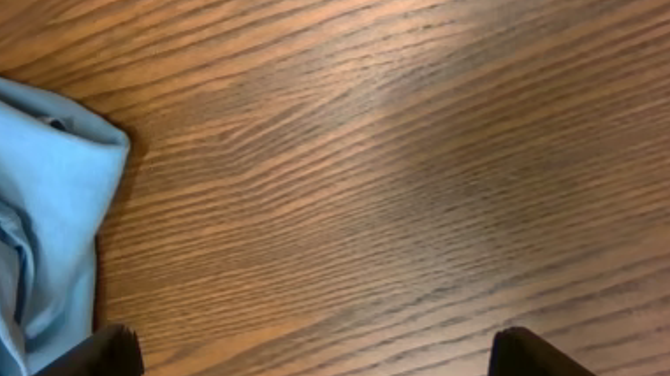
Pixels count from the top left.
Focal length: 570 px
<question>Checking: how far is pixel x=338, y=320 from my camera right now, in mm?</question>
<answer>256 millimetres</answer>
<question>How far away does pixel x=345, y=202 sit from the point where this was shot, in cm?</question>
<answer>24.0 centimetres</answer>
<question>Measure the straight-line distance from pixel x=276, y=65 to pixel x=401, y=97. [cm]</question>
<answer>5.2 centimetres</answer>
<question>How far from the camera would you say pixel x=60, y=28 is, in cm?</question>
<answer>24.2 centimetres</answer>
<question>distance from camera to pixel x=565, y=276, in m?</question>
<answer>0.230 metres</answer>
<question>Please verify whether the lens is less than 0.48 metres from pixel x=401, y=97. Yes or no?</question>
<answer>Yes</answer>
